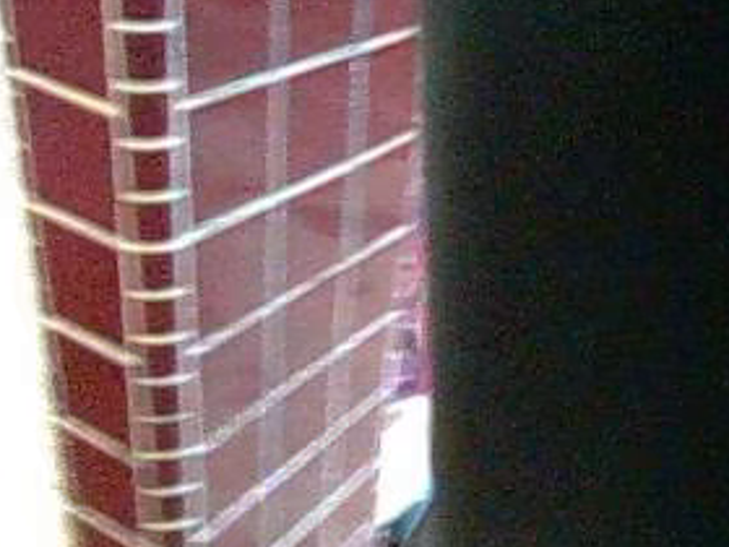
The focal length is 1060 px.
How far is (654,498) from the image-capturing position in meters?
0.075

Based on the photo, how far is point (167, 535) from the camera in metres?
0.408

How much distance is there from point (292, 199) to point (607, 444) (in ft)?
1.049

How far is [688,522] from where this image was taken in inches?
2.92

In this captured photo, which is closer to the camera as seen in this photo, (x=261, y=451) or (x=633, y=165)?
(x=633, y=165)

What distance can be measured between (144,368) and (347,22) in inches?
5.34

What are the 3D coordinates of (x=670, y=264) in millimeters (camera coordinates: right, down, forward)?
(22, -1, 73)

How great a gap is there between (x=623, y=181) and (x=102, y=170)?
0.264 metres

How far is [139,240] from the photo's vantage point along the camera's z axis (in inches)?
13.09

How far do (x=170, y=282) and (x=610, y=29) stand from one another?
288mm

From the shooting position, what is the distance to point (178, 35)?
0.311 m

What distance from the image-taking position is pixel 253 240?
38.0 centimetres

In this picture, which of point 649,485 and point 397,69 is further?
point 397,69

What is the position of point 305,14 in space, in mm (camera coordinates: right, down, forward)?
(-18, -83, 356)

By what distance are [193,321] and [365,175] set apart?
0.098 meters

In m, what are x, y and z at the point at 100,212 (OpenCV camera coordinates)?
(-0.076, -0.017, 0.329)

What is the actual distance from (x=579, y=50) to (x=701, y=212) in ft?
0.047

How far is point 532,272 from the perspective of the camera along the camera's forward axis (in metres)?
0.077

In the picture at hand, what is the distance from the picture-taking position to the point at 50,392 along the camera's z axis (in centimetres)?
37.8

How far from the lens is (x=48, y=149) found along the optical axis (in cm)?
32.5

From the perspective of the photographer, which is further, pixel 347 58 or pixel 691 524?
pixel 347 58
